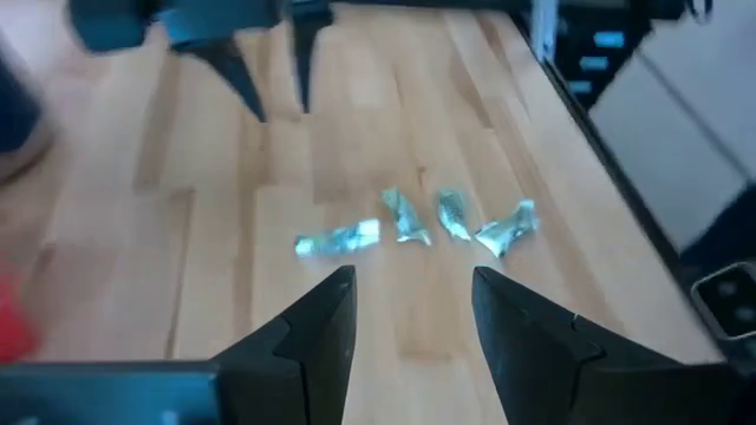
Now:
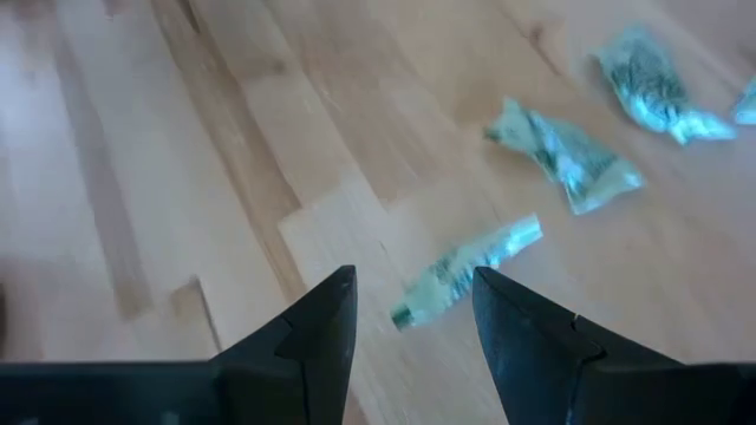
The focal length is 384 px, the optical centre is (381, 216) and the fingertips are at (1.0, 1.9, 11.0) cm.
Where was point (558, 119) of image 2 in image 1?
[410, 204]
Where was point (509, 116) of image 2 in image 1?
[390, 190]
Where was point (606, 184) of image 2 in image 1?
[414, 235]
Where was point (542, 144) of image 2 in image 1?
[398, 208]
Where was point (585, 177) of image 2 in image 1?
[408, 229]
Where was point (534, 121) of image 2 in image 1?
[399, 197]
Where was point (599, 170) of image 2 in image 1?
[415, 229]
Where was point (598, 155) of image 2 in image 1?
[418, 224]
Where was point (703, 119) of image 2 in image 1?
[462, 228]
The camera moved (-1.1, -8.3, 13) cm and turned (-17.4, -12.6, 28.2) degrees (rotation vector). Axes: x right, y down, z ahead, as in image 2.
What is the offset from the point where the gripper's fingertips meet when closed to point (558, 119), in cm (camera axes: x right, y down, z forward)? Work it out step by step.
In image 1: (410, 204)
Lens distortion: small
Without the rotation = (410, 204) rotated by (17.4, 12.6, -28.2) degrees = (459, 48)
Disparity in x = 459 - 558 = -99 px
Pixels from centre = 459 - 381 = 78 px
Depth = (focal length × move right - pixels from centre × move ahead) / disparity = (384 × (-1.1) - 78 × 13) / (-99) = (-422.4 - 1014) / (-99) = -1436.4 / (-99) = 14.5 cm
Right of the camera = (x - centre x) × depth / focal length = (558 - 381) × 14.5 / 384 = 6.7 cm
Down from the camera = (y - centre y) × depth / focal length = (119 - 216) × 14.5 / 384 = -3.7 cm
Offset = (right, down, depth) - fingertips = (6.7, -3.7, 14.5) - (1.0, 1.9, 11.0) = (5.7, -5.6, 3.5) cm
Between the fingers? no
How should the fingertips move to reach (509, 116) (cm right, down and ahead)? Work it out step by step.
In image 1: (390, 190)
Lens distortion: small
Without the rotation = (390, 190) rotated by (17.4, 12.6, -28.2) degrees = (432, 46)
Disparity in x = 432 - 509 = -77 px
Pixels from centre = 432 - 381 = 51 px
Depth = (focal length × move right - pixels from centre × move ahead) / disparity = (384 × (-1.1) - 51 × 13) / (-77) = (-422.4 - 663) / (-77) = -1085.4 / (-77) = 14.1 cm
Right of the camera = (x - centre x) × depth / focal length = (509 - 381) × 14.1 / 384 = 4.7 cm
Down from the camera = (y - centre y) × depth / focal length = (116 - 216) × 14.1 / 384 = -3.7 cm
Offset = (right, down, depth) - fingertips = (4.7, -3.7, 14.1) - (1.0, 1.9, 11.0) = (3.7, -5.6, 3.1) cm
Between the fingers? no
